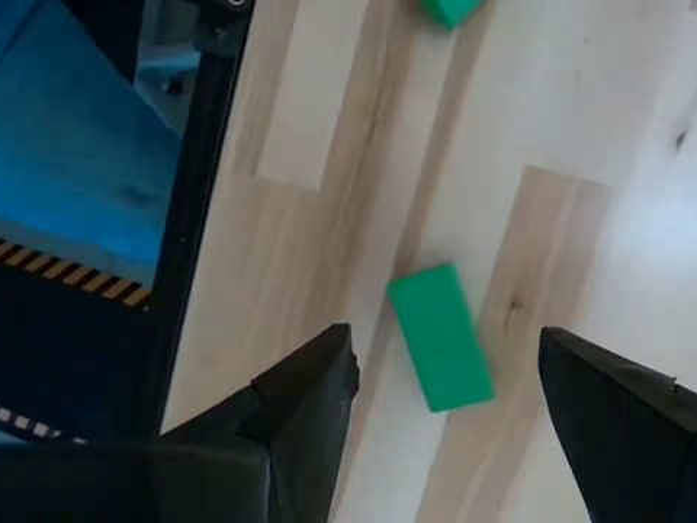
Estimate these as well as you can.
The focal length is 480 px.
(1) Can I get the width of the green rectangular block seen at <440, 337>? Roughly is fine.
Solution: About 3 cm
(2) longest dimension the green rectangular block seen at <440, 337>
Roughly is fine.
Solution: About 6 cm
